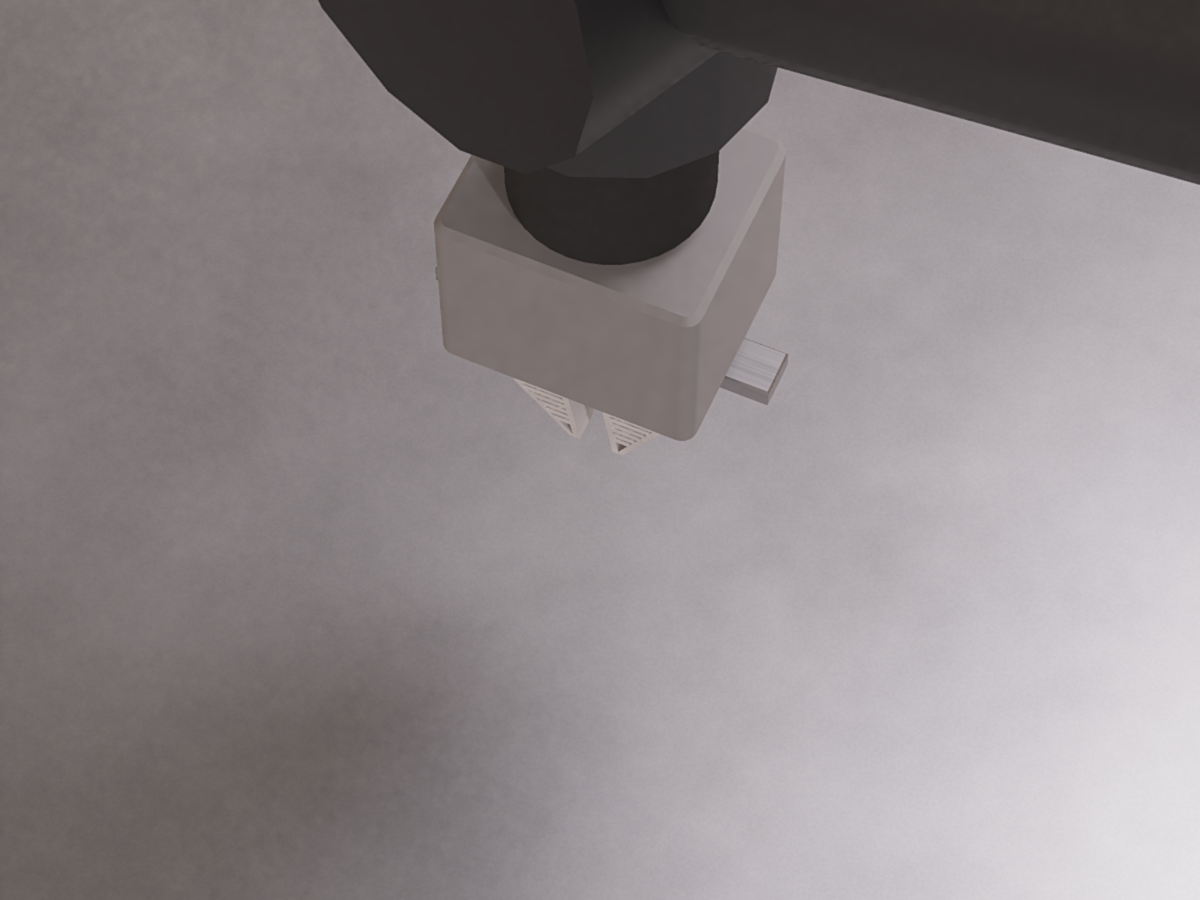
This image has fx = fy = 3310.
The distance between the camera and the surface at [752, 317] comes out to 81 centimetres.
In the depth comparison of the surface at [791, 88] and the surface at [709, 338], the closer one is the surface at [709, 338].
Along the camera's viewing axis, the surface at [950, 203] is 101 centimetres out.
